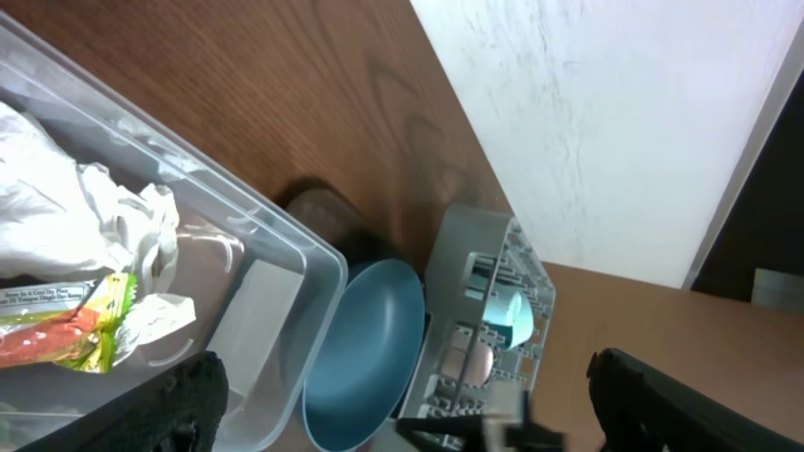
The left-right offset of the blue plate at pixel (361, 372) with respect to the end effector is 2.1 inches left.
In the gripper's camera frame, the direction toward the blue plate at pixel (361, 372) is down.
Counting only the direction the gripper points, the blue plate at pixel (361, 372) is ahead of the jaw tips by 11.3 inches.
